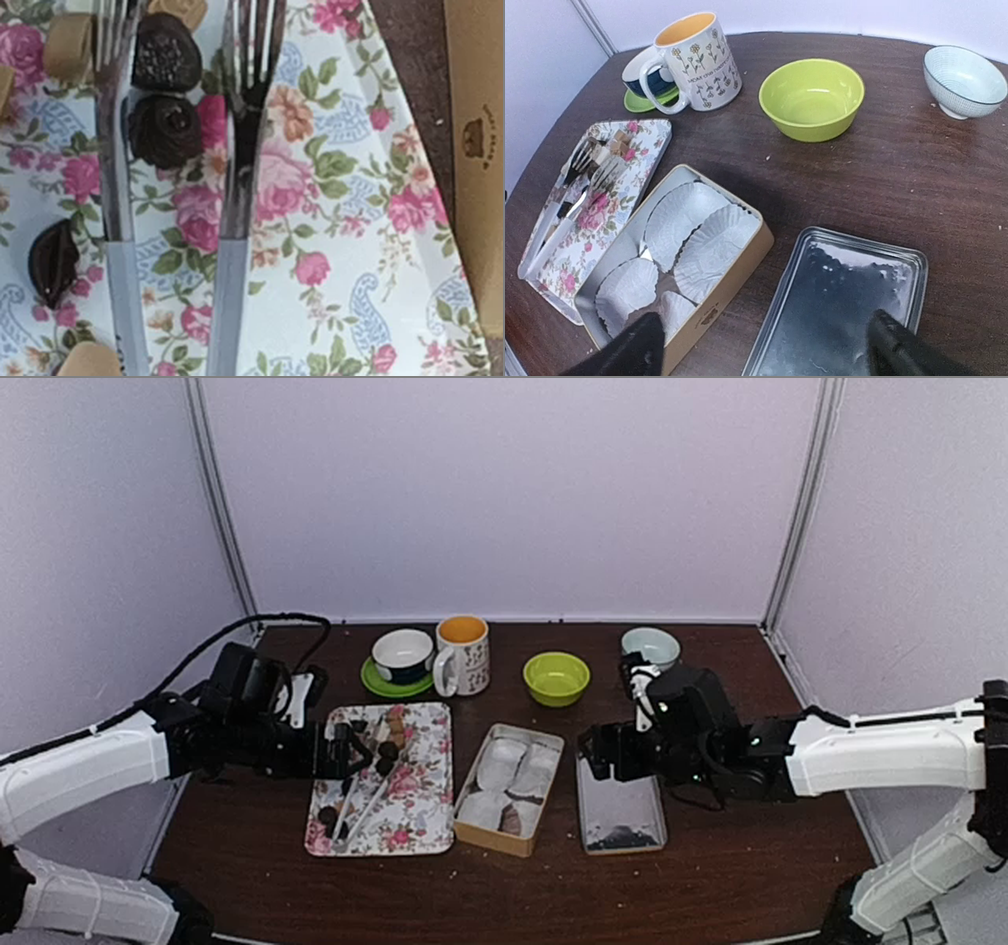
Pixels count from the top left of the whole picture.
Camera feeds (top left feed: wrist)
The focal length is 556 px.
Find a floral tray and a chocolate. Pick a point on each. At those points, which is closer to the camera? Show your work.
Floral tray: at (393, 241), depth ≈ 24.4 cm
Chocolate: at (165, 55), depth ≈ 19.7 cm
Depths: 19.7 < 24.4
Answer: chocolate
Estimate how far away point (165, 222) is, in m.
0.207
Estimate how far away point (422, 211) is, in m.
0.244
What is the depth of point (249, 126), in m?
0.201
